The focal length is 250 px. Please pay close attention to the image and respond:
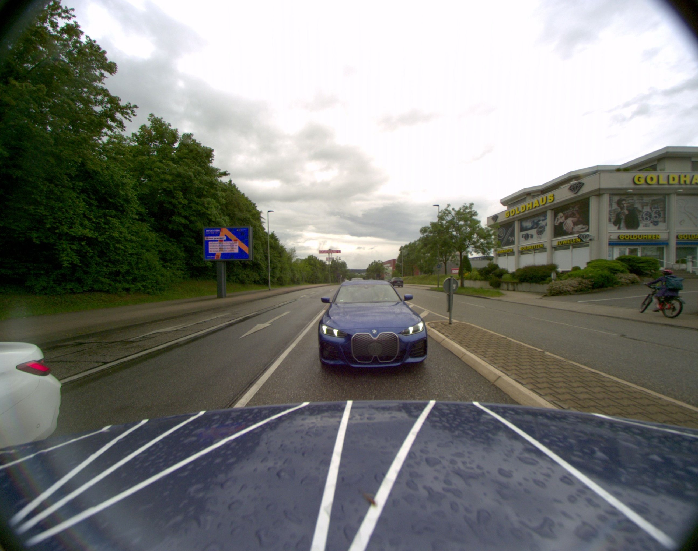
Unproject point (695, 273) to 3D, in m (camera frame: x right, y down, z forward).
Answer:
(27.82, -0.39, 19.74)

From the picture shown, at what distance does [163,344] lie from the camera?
6.75 meters

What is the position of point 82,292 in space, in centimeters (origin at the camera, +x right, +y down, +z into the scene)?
(-1562, 82, 1430)

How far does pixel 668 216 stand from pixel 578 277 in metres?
16.0

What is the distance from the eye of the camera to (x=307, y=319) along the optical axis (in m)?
9.96

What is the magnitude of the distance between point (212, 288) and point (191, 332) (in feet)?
68.0

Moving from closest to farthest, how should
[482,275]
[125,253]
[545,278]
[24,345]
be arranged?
[24,345] < [125,253] < [545,278] < [482,275]

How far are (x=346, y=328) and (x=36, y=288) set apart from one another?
57.0 ft

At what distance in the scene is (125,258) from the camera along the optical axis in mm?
16267

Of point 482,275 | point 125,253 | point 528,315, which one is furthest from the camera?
point 482,275

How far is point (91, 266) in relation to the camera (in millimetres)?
14635

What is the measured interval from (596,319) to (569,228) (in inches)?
870

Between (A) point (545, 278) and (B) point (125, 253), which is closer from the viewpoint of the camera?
(B) point (125, 253)

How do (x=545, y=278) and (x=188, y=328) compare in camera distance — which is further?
(x=545, y=278)

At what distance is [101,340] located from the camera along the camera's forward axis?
7.59m

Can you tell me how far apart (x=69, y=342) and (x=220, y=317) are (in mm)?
4955

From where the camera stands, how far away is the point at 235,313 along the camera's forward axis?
41.4ft

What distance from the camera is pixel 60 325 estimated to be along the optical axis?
9.03m

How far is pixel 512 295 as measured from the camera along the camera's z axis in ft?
63.3

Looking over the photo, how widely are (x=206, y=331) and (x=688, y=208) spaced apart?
3987 centimetres

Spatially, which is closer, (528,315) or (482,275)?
(528,315)

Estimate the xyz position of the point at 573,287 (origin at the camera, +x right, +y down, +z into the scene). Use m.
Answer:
(14.80, 0.63, 16.26)

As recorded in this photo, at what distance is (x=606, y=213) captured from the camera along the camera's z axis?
73.1ft
